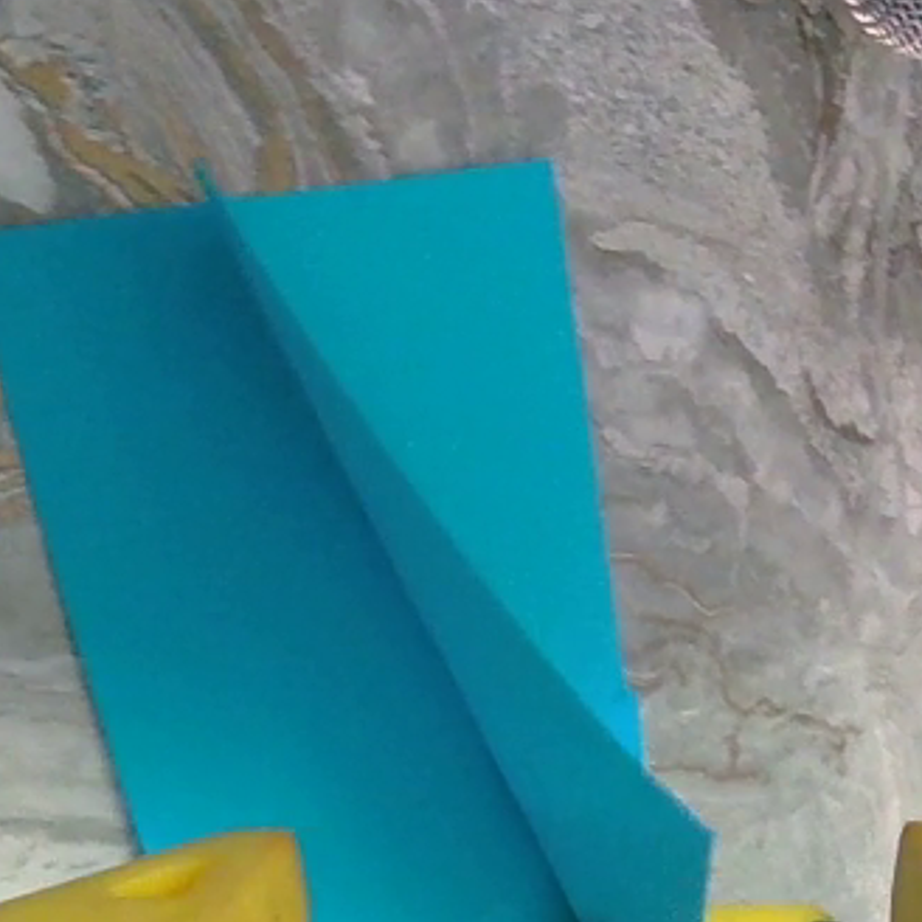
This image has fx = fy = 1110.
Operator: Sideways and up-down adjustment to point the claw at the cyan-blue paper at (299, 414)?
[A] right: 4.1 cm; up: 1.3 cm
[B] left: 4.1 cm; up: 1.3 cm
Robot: [B]
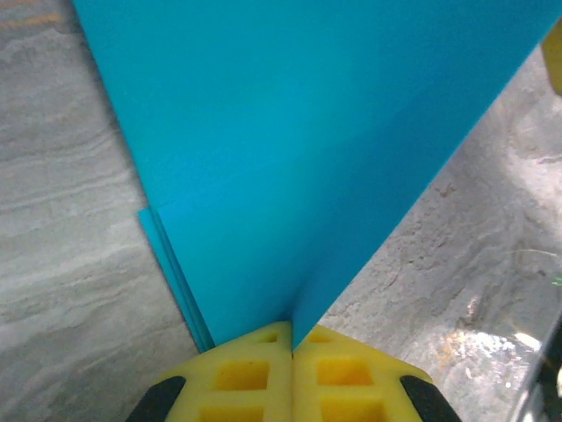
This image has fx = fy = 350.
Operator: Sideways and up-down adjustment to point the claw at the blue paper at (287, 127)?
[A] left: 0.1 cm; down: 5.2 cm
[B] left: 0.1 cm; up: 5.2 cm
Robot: [B]
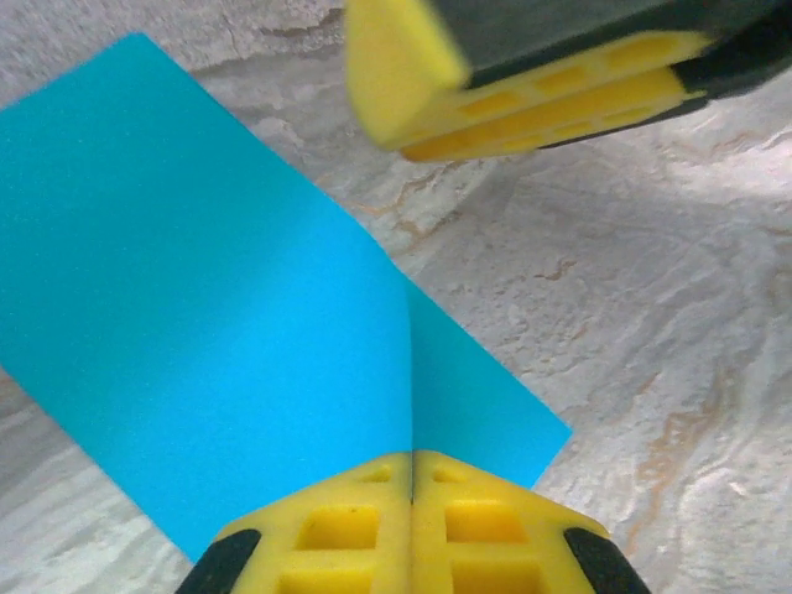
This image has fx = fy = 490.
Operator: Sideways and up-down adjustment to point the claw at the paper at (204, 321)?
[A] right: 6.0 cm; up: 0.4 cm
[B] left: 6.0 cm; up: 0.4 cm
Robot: [B]
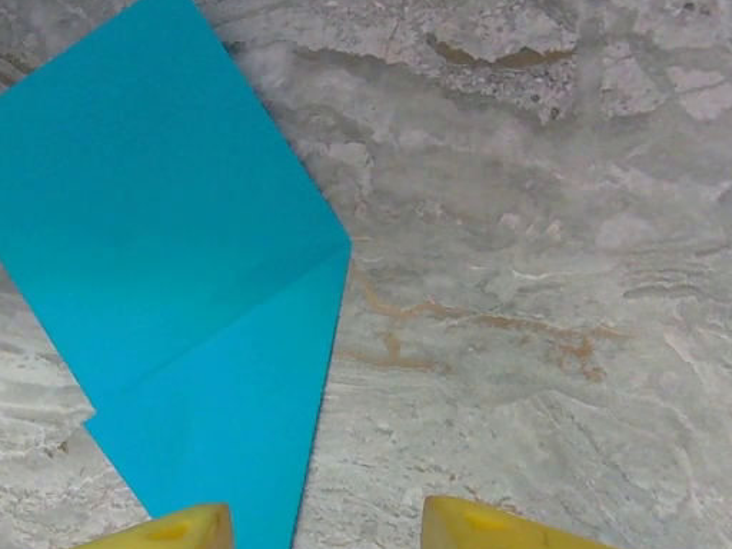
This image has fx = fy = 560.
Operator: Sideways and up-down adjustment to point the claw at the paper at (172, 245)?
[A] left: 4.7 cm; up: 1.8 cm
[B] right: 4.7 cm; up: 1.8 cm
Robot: [A]
